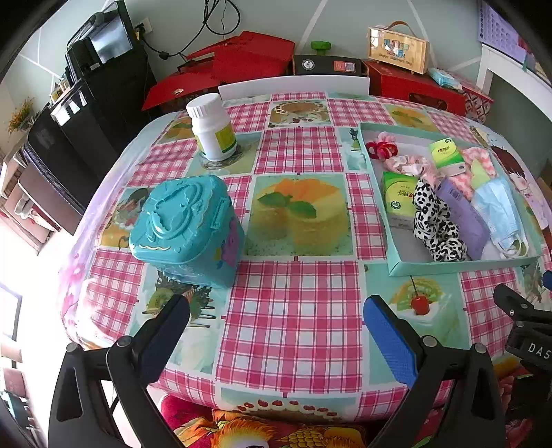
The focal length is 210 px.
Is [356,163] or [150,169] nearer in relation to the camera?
[356,163]

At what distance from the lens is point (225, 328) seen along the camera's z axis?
0.579 feet

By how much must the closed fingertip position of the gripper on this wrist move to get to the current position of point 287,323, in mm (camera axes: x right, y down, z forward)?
(11, 40, 42)

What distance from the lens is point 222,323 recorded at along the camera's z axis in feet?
0.590

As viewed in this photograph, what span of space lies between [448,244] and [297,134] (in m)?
0.274

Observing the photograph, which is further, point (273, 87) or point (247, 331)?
point (273, 87)

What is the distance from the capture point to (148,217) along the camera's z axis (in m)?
0.151

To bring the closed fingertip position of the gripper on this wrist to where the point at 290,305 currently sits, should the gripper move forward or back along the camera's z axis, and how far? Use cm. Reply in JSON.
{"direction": "forward", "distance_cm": 5.1}

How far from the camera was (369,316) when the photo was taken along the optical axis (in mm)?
98

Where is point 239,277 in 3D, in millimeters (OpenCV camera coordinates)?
(-35, 40, 205)

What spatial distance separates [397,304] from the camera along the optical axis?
0.534 ft

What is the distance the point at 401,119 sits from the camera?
32.0 cm

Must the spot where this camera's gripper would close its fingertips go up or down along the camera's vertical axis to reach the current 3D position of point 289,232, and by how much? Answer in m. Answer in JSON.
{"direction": "up", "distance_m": 0.040}

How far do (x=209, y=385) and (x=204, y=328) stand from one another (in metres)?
0.055

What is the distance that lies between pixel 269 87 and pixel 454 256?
54.0 centimetres

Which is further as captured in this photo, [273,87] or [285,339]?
[273,87]

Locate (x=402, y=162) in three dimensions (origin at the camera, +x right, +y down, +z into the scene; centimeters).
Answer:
(16.0, -9.4, 22.1)

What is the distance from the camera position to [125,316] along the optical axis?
0.193 m

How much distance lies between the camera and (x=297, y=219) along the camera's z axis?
22.9 centimetres

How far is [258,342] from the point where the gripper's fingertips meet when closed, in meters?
0.067

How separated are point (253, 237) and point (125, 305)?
18.1 centimetres

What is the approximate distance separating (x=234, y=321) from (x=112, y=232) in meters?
0.243

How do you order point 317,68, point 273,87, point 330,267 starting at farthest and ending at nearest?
point 273,87
point 317,68
point 330,267

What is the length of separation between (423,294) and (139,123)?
90.5 centimetres

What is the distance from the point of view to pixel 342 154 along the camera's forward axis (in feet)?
0.905

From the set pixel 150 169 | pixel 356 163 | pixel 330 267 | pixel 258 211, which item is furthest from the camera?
pixel 150 169

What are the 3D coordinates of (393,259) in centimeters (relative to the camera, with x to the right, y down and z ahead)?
(10.3, 2.0, 16.3)
